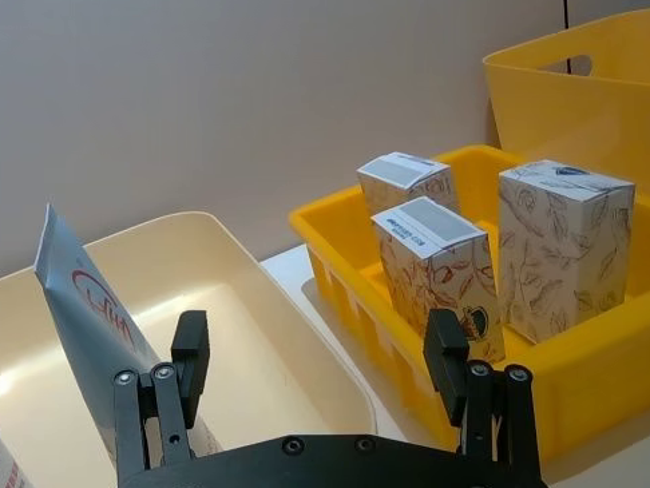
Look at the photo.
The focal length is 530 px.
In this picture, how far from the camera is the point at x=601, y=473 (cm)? About 24.8 cm from the camera.
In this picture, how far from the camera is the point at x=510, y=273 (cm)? About 32.3 cm from the camera.
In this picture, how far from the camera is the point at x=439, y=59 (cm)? About 52.4 cm from the camera.
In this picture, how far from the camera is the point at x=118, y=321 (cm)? About 20.0 cm from the camera.
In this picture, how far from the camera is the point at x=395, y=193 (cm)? About 34.0 cm from the camera.
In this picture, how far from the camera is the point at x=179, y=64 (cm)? About 42.6 cm from the camera.
